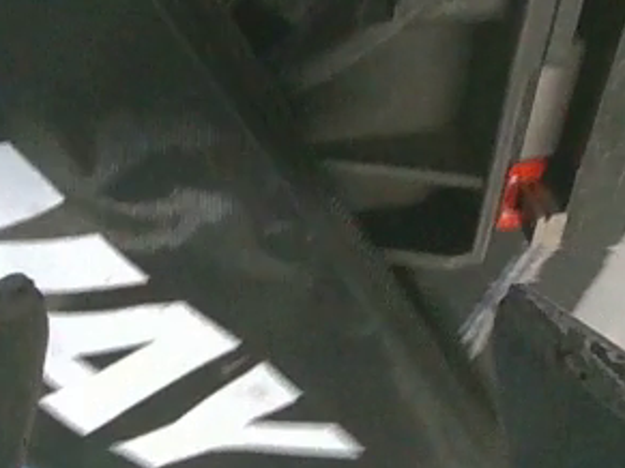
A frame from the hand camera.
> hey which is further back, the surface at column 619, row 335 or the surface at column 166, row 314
surface at column 619, row 335
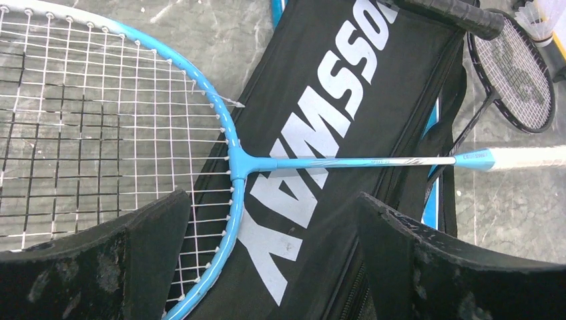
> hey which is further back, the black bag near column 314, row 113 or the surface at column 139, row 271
black bag near column 314, row 113
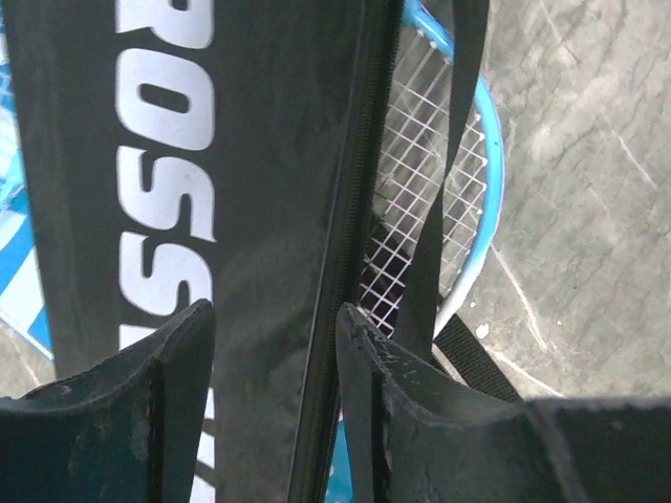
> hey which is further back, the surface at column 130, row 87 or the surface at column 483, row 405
surface at column 130, row 87
